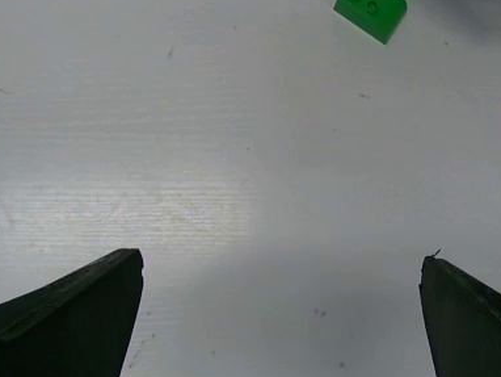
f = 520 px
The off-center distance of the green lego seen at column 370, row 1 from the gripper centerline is 5 cm to the right.
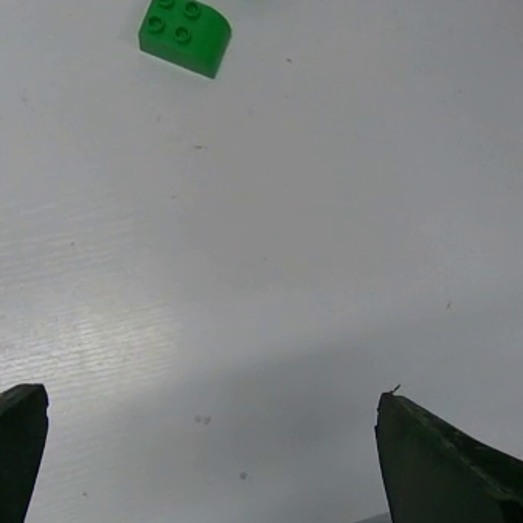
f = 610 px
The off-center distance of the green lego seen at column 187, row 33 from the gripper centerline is 2 cm to the left.
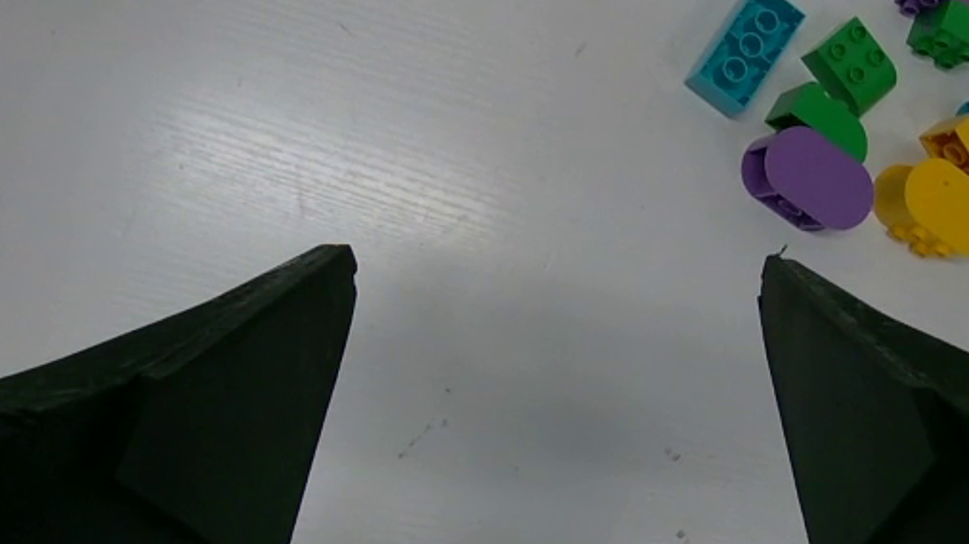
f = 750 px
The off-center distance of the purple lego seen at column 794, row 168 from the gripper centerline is 11 cm to the right.
